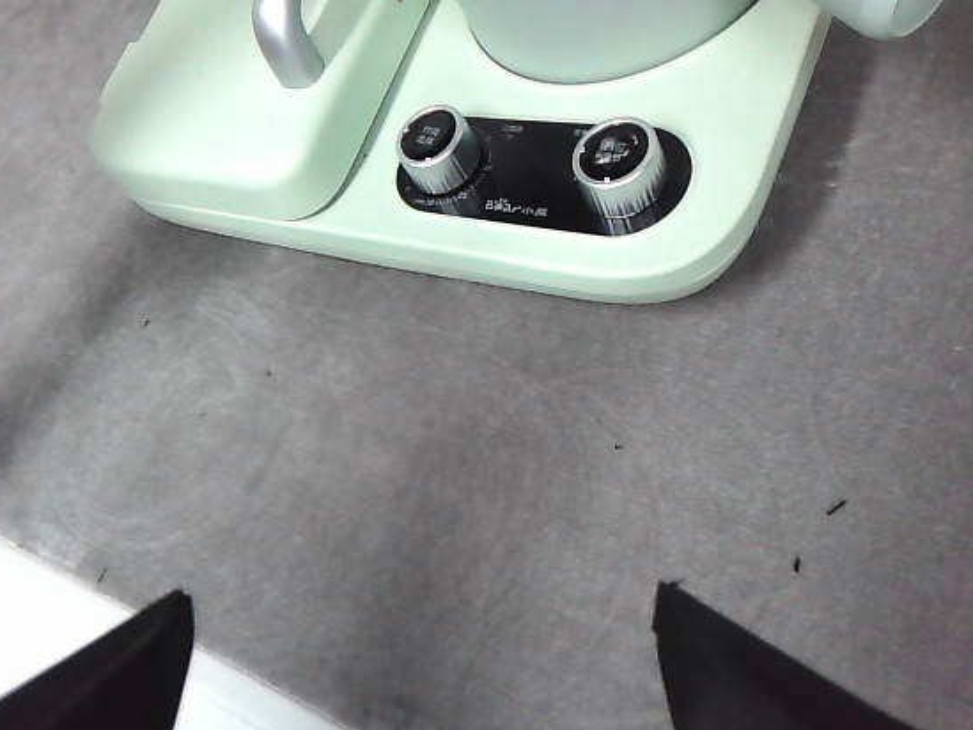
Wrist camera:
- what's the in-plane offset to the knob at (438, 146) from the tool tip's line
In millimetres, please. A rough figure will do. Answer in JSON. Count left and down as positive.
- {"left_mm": -8, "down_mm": -58}
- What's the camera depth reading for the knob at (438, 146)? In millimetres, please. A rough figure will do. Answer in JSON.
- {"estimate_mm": 347}
